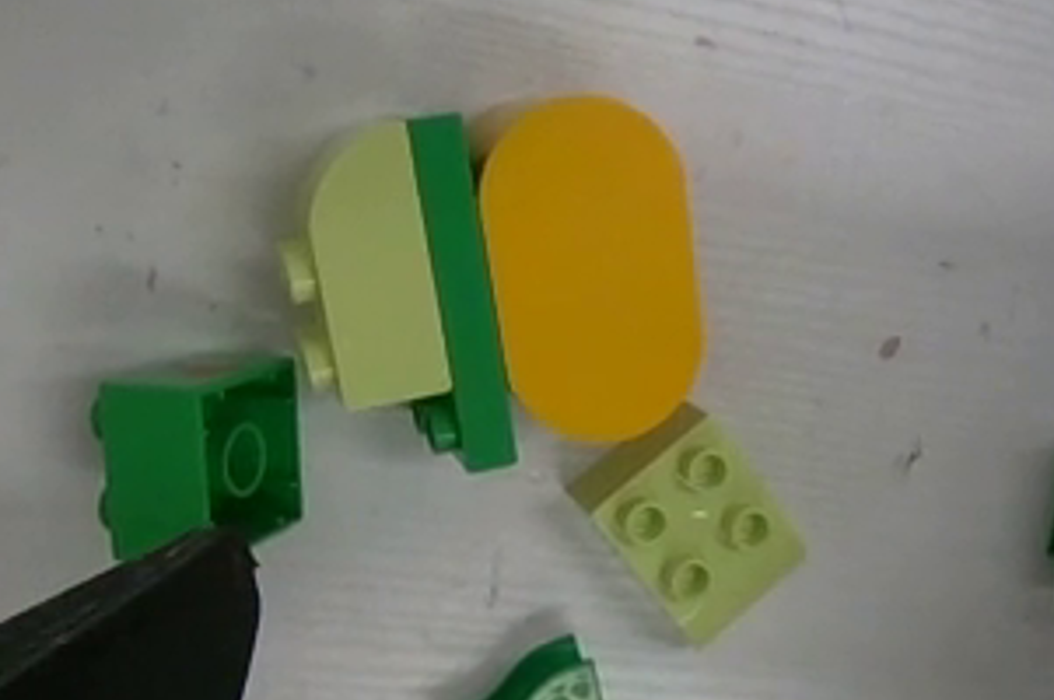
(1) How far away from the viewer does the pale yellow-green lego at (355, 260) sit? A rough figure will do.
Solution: Approximately 9in.
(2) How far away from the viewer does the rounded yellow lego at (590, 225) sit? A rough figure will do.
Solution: Approximately 10in.
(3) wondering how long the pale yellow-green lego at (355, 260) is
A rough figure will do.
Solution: Approximately 2in.
